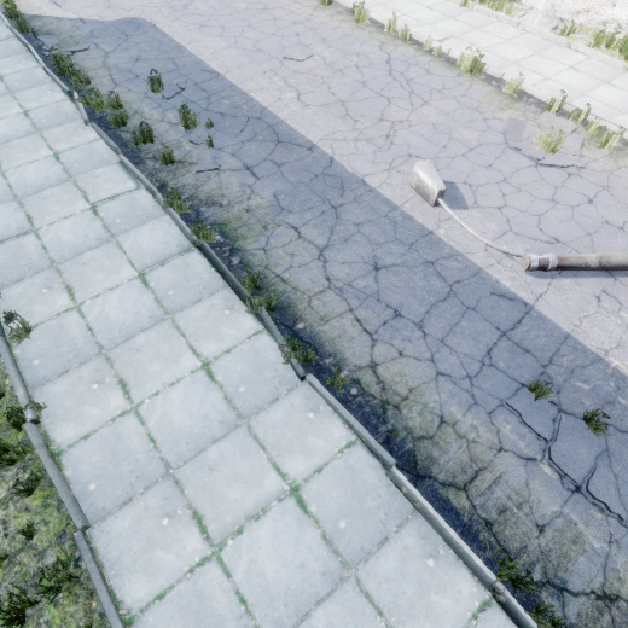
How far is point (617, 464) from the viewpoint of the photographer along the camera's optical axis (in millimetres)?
4620

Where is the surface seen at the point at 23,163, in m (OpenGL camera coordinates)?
(-5.72, 2.94, -7.54)

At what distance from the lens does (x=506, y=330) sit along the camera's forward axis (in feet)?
18.7

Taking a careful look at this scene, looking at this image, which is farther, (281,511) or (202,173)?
(202,173)

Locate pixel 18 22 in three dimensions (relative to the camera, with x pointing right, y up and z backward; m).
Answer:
(-8.13, 7.97, -10.75)

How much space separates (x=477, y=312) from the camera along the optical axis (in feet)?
19.2

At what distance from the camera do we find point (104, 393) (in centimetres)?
483

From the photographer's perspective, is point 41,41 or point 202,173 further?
point 41,41

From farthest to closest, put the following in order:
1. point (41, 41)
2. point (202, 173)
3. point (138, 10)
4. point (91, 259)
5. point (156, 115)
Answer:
point (138, 10) → point (41, 41) → point (156, 115) → point (202, 173) → point (91, 259)

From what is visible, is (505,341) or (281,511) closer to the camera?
(281,511)

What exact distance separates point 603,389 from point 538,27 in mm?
12076

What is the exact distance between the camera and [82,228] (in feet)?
21.5

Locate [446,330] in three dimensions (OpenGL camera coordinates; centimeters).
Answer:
(189, -25, -564)

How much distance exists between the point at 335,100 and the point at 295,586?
9.55m

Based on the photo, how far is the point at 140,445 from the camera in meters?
4.47

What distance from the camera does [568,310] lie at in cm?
595

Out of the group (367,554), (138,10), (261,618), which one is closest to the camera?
(261,618)

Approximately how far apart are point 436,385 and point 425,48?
10.2 meters

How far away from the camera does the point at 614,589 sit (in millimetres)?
3865

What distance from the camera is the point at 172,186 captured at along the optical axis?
7304mm

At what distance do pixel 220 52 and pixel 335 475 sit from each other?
11168mm

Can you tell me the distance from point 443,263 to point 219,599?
5.48 meters

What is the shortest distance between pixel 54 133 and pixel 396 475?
9377mm
